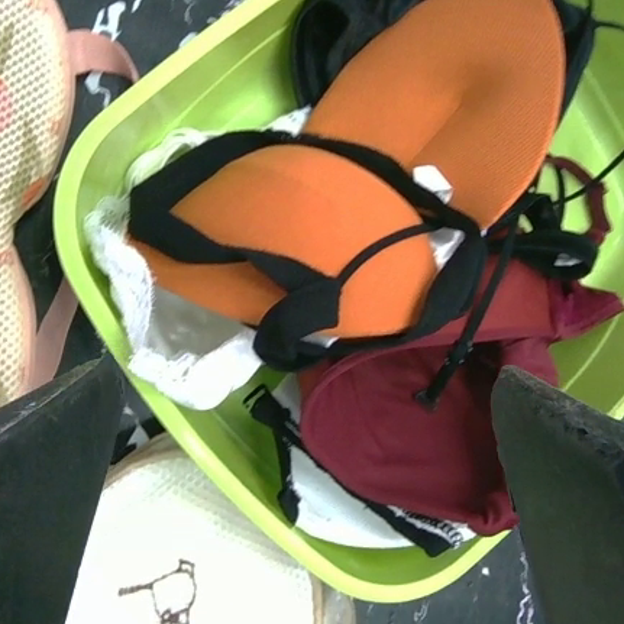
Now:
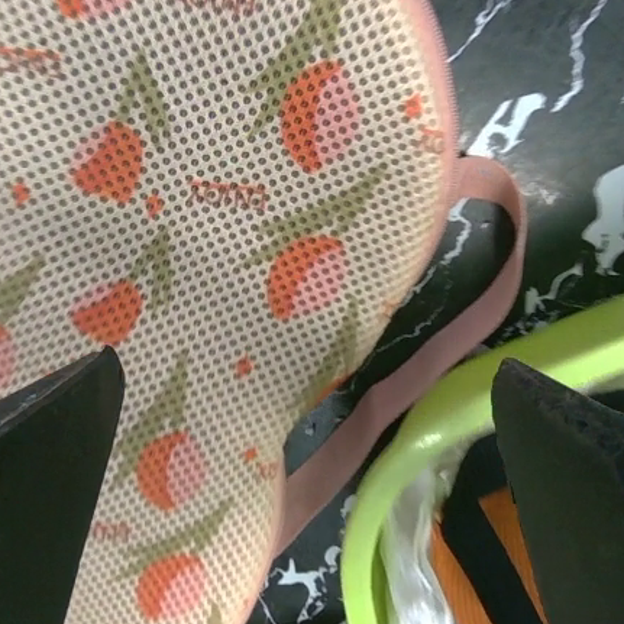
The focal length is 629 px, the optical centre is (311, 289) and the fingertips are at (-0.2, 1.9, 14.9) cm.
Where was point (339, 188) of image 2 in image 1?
out of view
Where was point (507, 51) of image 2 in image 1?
out of view
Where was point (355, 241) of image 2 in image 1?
[11, 78]
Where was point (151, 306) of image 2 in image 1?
out of view
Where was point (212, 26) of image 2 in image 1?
out of view
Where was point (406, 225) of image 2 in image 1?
[42, 62]
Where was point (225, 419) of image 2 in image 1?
out of view
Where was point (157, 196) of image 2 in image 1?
out of view
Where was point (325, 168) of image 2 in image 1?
out of view
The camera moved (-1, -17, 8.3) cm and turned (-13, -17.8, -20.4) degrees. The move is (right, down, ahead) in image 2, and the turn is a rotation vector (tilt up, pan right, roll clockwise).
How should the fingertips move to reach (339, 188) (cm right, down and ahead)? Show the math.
In image 1: out of view, so can't triangulate
Depth by eye ≈ 18.1 cm
Right of the camera = (x − centre x) × depth / focal length = (339 − 311) × 18.1 / 629 = 0.8 cm
Down from the camera = (y − centre y) × depth / focal length = (188 − 289) × 18.1 / 629 = -2.9 cm
From the fingertips = (right, down, depth) − fingertips = (0.8, -2.9, 18.1) − (-0.2, 1.9, 14.9) = (1.0, -4.8, 3.2) cm
If I closed now, would that point be between the fingertips? no
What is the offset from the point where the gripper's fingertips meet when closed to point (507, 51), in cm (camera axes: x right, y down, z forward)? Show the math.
In image 1: out of view, so can't triangulate
Depth by eye ≈ 21.3 cm
Right of the camera ≈ 6.7 cm
Down from the camera ≈ -8.2 cm
From the fingertips = (right, down, depth) − fingertips = (6.7, -8.2, 21.3) − (-0.2, 1.9, 14.9) = (6.9, -10.1, 6.4) cm
If I closed now, would that point be between the fingertips? no
